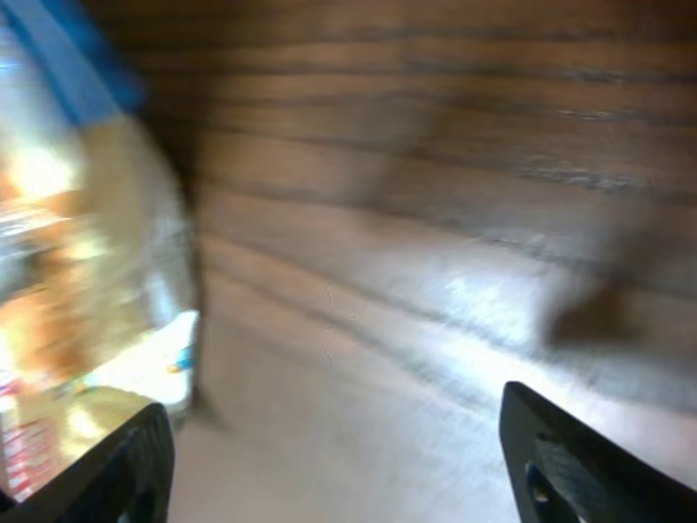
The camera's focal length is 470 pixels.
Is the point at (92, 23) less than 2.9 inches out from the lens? No
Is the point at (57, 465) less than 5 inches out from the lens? No
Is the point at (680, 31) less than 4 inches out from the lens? Yes
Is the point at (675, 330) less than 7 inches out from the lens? Yes
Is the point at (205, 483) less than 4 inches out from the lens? No
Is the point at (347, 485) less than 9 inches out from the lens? Yes
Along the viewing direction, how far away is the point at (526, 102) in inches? 3.5
